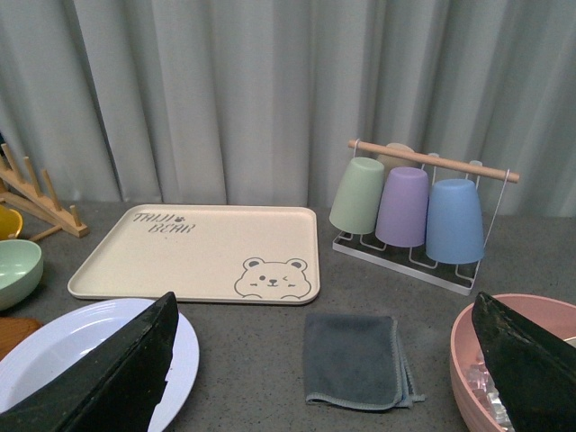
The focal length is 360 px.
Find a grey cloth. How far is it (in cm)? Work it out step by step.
Location: (353, 357)
Endpoints: (302, 360), (409, 365)
Apparent size = sqrt((409 - 302)**2 + (365 - 360)**2) = 107 px
Physical size ~ 12.5 cm
Depth = focal length * physical size / apparent size = 360 * 12.5 / 107 = 42.1 cm
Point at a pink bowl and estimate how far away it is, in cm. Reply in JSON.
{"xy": [460, 370], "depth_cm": 31.9}
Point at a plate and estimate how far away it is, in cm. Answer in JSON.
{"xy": [55, 355], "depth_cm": 41.1}
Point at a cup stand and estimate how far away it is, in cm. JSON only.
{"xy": [430, 167], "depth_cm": 57.3}
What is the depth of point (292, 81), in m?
0.650
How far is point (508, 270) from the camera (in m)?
0.595
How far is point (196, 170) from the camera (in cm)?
74.0
